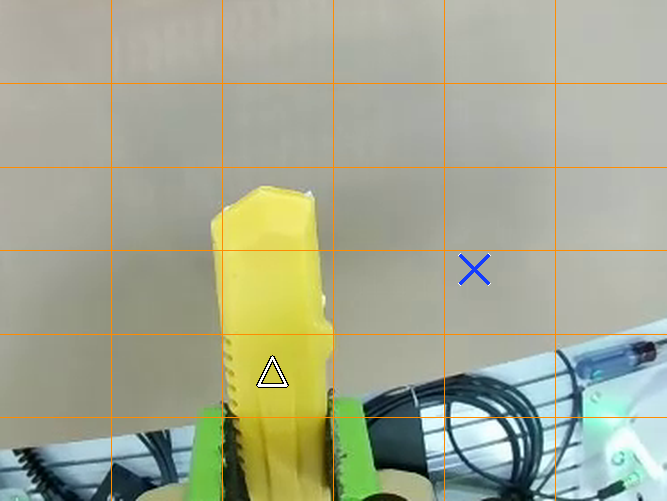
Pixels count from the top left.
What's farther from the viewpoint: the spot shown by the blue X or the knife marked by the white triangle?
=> the spot shown by the blue X
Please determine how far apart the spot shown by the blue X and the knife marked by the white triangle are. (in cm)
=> around 31.9 cm
